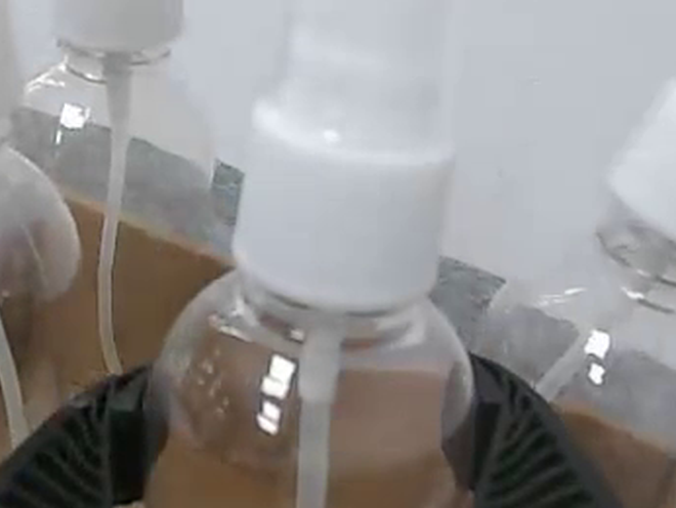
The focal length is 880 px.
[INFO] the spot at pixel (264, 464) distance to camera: 99 millimetres
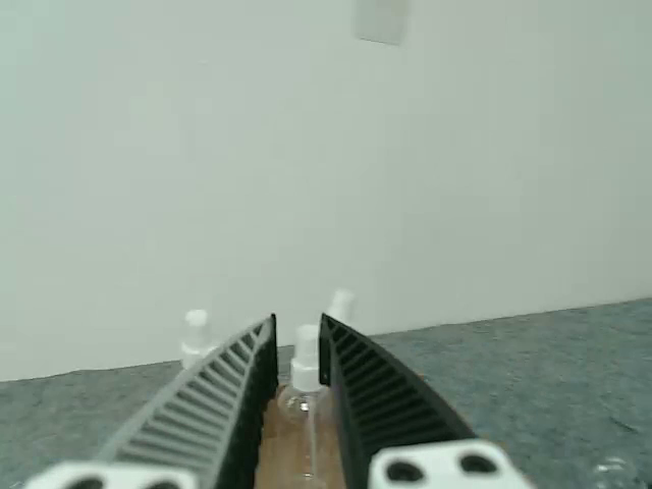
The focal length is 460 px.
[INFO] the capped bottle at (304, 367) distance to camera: 301 millimetres
